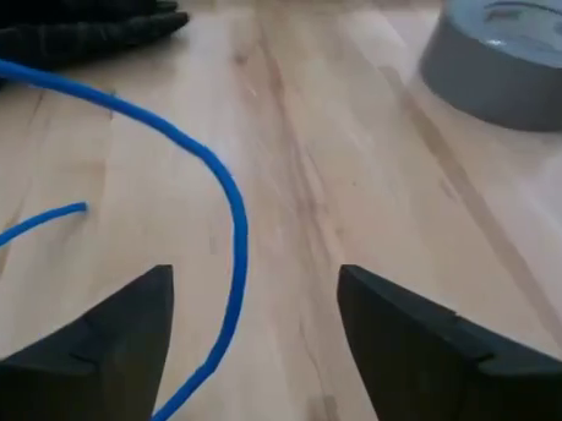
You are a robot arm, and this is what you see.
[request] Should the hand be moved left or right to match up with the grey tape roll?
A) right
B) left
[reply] A
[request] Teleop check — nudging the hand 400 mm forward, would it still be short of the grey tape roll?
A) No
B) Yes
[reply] A
